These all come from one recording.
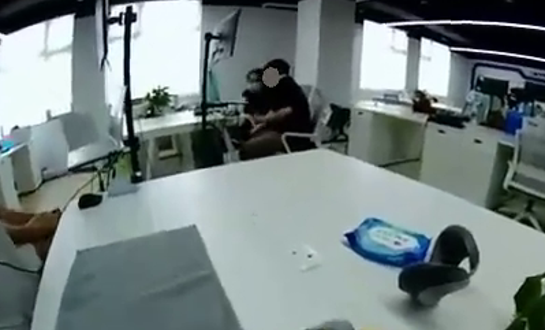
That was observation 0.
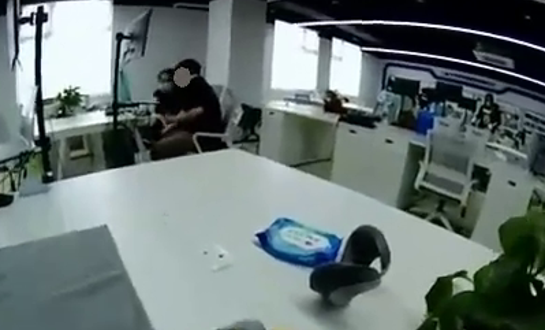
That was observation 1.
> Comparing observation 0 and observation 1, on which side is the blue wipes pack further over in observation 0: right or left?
right
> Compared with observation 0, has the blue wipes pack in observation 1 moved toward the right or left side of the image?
left
